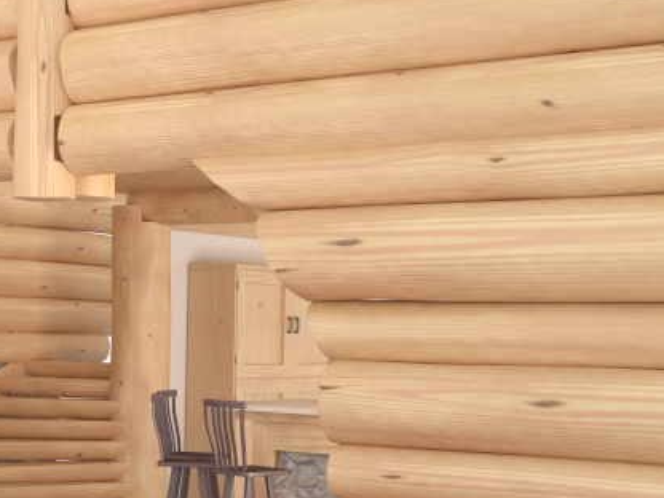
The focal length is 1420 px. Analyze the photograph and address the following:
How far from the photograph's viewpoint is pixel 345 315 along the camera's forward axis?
25.3 feet

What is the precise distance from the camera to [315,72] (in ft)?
26.1

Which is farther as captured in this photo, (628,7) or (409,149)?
(409,149)

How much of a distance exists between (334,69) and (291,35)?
309 millimetres

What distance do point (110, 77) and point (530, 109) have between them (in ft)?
9.39

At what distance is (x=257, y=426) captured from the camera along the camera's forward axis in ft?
32.6

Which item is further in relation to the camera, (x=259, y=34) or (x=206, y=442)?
(x=206, y=442)

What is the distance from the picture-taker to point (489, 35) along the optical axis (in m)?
7.28

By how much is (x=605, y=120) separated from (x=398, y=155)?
1.16m

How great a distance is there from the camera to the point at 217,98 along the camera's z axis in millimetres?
8233

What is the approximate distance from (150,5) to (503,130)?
8.51 feet

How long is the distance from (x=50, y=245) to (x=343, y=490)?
22.6 ft

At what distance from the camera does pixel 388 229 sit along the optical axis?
7442 millimetres

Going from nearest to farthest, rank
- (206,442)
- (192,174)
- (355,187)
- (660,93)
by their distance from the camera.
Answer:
(660,93)
(355,187)
(192,174)
(206,442)

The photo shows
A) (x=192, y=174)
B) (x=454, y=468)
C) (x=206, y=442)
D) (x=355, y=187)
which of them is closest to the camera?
(x=454, y=468)

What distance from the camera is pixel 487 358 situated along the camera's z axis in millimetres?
7263

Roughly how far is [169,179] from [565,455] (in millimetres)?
5779

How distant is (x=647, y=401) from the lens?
21.7 feet

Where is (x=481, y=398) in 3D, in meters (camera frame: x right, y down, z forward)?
(0.75, 0.75, 7.10)

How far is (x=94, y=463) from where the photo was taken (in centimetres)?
1249

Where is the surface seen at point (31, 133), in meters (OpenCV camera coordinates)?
(-1.89, -0.73, 8.89)

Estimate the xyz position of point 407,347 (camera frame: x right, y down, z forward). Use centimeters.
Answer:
(40, 52, 750)

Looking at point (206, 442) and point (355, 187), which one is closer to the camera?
point (355, 187)
